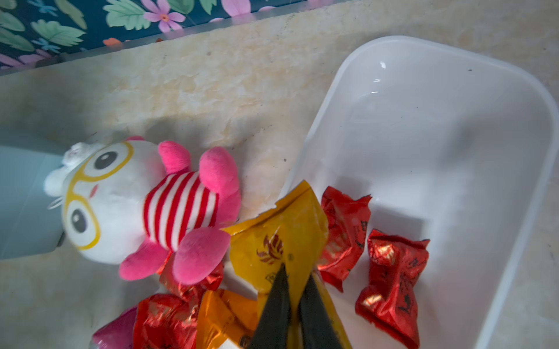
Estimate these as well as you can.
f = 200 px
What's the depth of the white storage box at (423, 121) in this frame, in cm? ~21.1 cm
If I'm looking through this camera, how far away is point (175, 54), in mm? ~299 mm
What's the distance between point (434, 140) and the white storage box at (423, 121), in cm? ~2.2 cm
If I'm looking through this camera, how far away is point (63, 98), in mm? ~335 mm
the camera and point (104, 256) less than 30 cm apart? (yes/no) yes
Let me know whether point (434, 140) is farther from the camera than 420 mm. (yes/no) no
